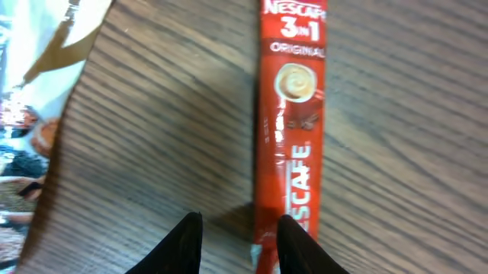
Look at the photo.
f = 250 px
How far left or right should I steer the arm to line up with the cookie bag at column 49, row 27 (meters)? Looks like 0.075 meters left.
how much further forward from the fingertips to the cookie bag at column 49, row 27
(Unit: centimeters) I'd say 3.2 centimeters.
